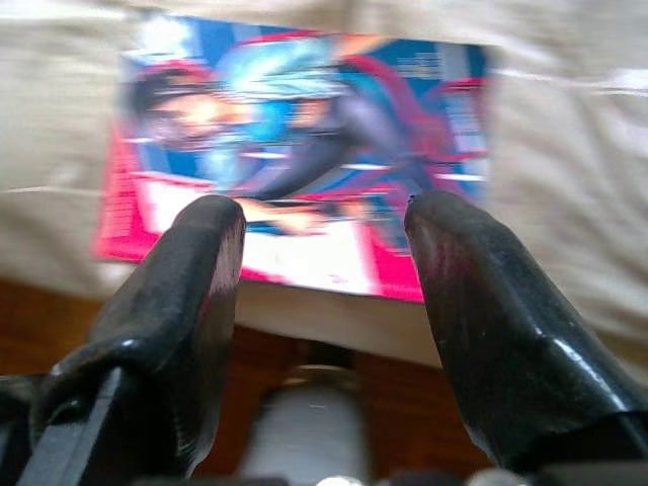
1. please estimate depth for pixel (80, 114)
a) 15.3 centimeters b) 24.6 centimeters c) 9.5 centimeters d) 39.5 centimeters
b)
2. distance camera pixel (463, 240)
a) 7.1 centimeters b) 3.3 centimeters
a)
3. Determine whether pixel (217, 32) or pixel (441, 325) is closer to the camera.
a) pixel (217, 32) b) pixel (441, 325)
b)
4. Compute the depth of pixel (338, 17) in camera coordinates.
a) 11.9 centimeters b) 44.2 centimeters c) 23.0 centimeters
c)
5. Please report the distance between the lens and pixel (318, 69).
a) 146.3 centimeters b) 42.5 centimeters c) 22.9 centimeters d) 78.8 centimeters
c)
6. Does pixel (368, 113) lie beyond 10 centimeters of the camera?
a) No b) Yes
b)
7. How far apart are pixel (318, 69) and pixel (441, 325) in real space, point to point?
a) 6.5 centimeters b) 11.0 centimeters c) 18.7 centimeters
c)
